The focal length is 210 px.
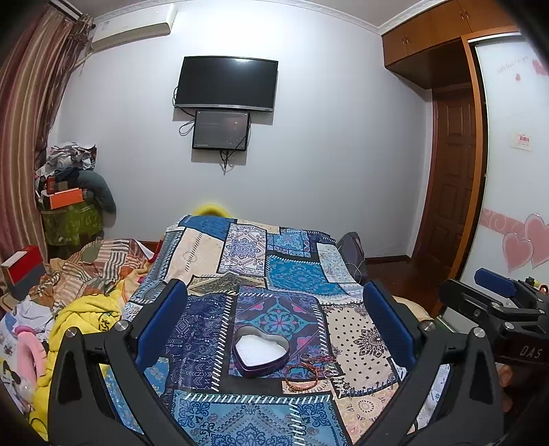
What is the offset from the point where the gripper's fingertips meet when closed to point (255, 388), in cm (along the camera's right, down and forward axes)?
(-3.0, 22.3, 11.7)

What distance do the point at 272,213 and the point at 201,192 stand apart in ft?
1.943

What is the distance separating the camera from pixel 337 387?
25.7 cm

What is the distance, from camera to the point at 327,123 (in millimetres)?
1555

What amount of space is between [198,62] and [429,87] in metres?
2.349

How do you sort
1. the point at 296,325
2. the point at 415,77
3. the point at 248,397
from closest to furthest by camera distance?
the point at 248,397
the point at 296,325
the point at 415,77

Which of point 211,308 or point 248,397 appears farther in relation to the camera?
point 211,308

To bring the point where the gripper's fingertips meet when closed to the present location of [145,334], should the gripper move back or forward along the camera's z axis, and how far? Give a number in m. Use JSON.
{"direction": "back", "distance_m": 0.066}

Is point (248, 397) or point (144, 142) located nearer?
point (248, 397)

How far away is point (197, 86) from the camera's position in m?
1.232

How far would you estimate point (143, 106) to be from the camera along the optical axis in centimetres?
123.9

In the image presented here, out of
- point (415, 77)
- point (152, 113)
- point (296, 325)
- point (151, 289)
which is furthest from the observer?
point (415, 77)

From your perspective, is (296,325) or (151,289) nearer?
(296,325)

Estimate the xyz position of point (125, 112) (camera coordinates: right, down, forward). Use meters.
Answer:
(-1.212, -0.882, 1.214)

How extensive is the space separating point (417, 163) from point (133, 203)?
275.5 centimetres

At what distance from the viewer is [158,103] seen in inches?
49.81

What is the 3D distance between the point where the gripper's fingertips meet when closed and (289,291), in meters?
0.459

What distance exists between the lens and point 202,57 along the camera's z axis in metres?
1.164

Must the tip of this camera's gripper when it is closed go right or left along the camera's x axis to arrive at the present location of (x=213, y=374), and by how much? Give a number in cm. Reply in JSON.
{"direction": "left", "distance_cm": 10.0}

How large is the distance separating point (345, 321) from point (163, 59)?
201.4cm

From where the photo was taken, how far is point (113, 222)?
56.49 inches

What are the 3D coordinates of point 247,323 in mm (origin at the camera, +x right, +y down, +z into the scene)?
(-58, 210, 395)

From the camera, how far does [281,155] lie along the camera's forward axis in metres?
1.570

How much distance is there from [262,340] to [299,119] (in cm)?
156.2

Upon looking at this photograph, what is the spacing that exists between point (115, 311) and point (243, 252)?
521mm

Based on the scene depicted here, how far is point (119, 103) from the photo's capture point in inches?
46.21

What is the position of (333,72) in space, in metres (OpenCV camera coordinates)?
(0.495, -1.269, 1.429)
